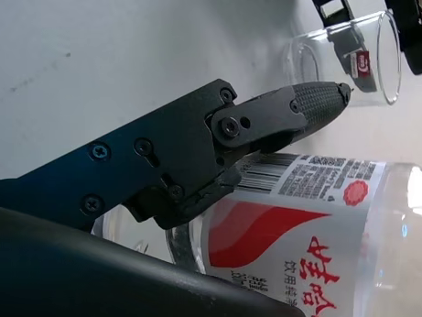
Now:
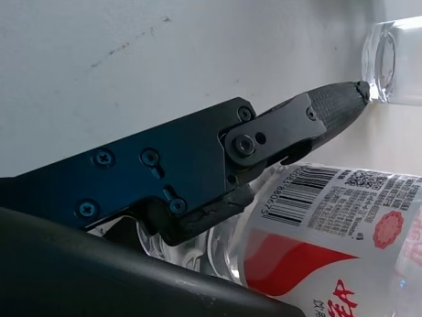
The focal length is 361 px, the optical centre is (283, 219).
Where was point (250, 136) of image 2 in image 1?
on the gripper
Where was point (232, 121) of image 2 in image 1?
on the gripper
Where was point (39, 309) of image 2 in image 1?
on the gripper
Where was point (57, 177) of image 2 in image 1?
on the gripper
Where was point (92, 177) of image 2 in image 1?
on the gripper
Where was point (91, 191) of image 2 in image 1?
on the gripper
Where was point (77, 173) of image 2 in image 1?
on the gripper
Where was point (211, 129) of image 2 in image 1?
on the gripper
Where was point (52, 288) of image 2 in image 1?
on the gripper
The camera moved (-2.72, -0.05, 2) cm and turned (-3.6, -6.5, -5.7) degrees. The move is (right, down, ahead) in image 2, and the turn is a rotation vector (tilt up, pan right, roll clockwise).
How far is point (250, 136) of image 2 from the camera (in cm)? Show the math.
Same point in image 1: it moves with the camera, so can't triangulate
Estimated depth ≈ 8.7 cm
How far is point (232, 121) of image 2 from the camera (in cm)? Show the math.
Same point in image 1: it moves with the camera, so can't triangulate
Estimated depth ≈ 8.5 cm
